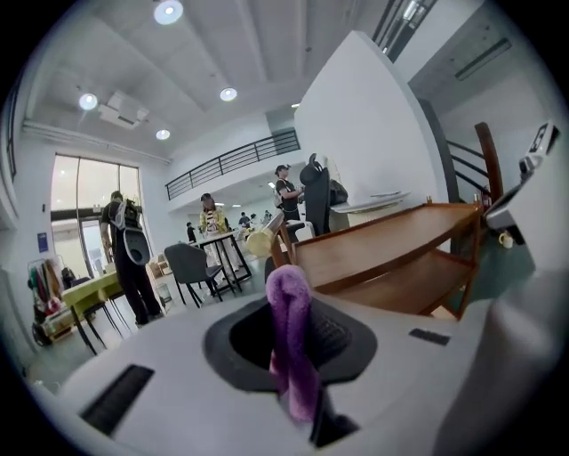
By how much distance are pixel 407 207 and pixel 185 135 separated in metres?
6.94

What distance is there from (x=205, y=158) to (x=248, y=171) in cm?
189.8

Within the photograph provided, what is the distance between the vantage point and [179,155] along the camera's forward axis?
4.33 meters

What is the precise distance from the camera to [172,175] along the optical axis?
4.46m

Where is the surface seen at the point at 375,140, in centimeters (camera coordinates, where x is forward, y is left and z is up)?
(83.7, -70.5, 69.8)

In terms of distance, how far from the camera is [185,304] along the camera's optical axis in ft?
4.69

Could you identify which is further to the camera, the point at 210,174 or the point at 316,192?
the point at 210,174

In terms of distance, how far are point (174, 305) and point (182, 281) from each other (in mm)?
818

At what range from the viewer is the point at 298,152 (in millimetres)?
4194

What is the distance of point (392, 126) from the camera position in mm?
615

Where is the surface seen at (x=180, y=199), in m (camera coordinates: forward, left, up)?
(4.551, 4.330, 1.146)

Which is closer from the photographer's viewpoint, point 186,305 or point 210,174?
point 186,305

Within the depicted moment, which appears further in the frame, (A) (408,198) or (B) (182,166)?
(B) (182,166)

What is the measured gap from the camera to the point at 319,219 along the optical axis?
0.89m

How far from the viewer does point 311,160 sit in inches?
33.03

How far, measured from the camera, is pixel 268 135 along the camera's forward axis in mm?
4260

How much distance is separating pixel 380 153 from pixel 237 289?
2123 millimetres
